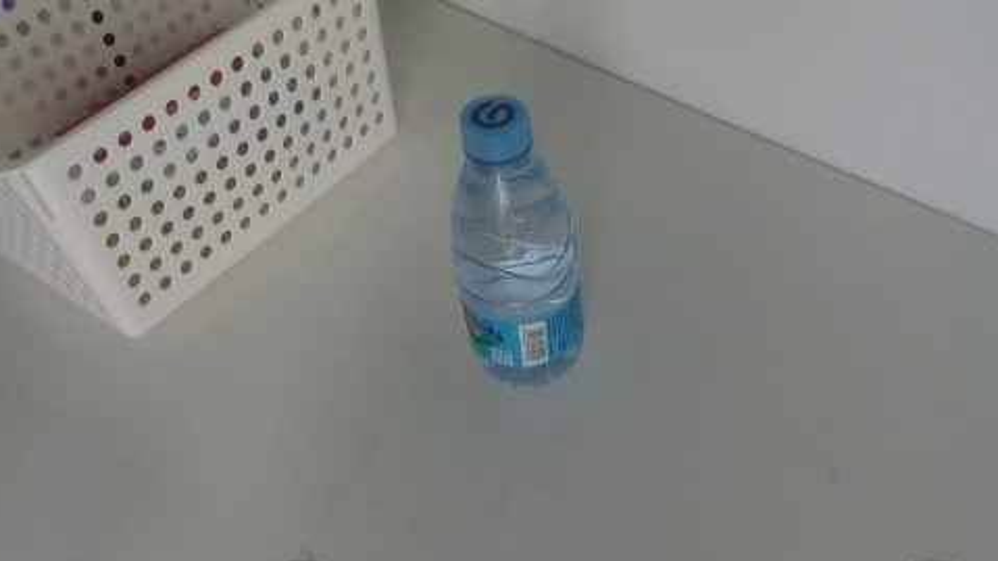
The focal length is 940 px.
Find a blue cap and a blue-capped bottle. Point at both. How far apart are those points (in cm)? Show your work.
Blue cap: pixel (494, 115), depth ≈ 41.6 cm
Blue-capped bottle: pixel (513, 232), depth ≈ 43.9 cm
Offset across the image ≈ 4.8 cm
Depth offset = 43.9 - 41.6 = 2.3 cm
Distance = √(offset across the image² + depth offset²) = √(4.8² + 2.3²) = 5.3 cm
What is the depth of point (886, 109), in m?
0.575
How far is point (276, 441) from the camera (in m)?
0.522
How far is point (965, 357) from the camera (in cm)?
53.2
